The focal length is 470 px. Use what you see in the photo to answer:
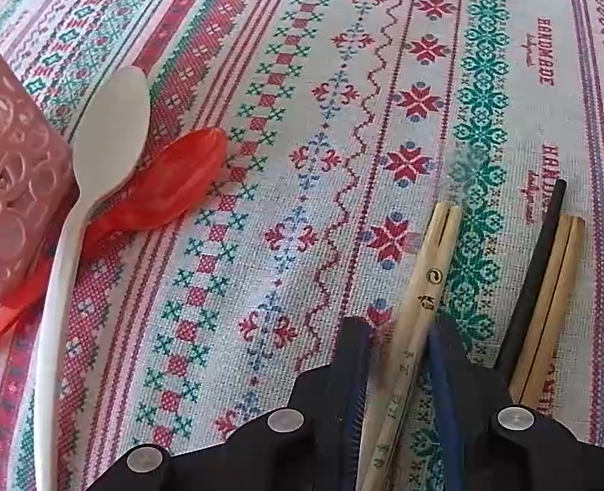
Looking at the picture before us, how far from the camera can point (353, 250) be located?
0.460ft

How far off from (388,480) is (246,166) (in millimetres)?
110

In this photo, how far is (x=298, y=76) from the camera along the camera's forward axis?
0.571 feet

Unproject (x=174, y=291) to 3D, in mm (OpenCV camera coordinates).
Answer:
(-41, 15, 146)

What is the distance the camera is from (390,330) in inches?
5.01

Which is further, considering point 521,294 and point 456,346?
point 521,294

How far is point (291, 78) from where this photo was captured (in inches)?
6.86

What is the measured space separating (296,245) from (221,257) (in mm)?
25

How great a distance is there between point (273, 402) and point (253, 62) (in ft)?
0.430

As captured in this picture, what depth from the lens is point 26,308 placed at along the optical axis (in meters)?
0.147

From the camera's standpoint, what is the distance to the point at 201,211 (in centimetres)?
15.7

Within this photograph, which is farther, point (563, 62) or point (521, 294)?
point (563, 62)

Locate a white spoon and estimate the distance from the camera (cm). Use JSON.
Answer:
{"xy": [94, 196], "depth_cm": 15.7}

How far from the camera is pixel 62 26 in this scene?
0.223m

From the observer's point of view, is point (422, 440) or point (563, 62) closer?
point (422, 440)

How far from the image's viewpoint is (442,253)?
131 millimetres

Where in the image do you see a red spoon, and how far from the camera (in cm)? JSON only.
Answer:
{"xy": [170, 181], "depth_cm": 15.6}

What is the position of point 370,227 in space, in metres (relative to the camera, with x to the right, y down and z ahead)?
(0.021, -0.005, 0.142)
